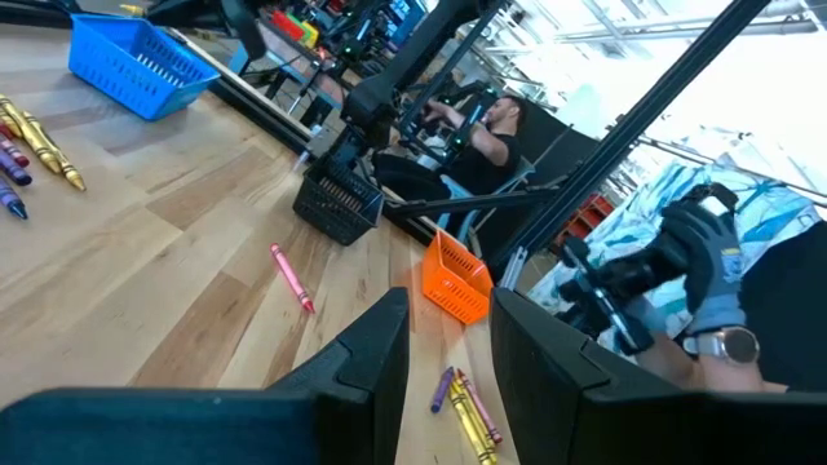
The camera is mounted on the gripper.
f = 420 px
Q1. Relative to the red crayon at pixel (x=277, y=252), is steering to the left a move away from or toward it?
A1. Toward

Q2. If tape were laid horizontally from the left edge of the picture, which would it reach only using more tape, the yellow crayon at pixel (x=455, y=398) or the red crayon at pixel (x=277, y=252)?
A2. The yellow crayon

